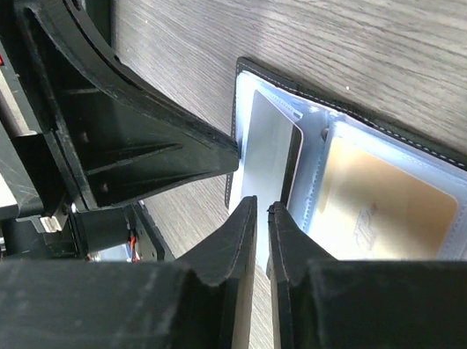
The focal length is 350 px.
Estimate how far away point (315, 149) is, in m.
0.15
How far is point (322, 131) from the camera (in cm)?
14.8
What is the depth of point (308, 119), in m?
0.15
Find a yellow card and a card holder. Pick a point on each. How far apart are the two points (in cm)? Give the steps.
Yellow card: pixel (377, 212), depth: about 13.4 cm
Card holder: pixel (381, 192), depth: about 13.1 cm
Gap in the image plane: about 0.8 cm
Depth gap = 13.4 - 13.1 = 0.3 cm
Distance = sqrt(gap in the image plane^2 + depth gap^2) = sqrt(0.8^2 + 0.3^2) = 0.9 cm
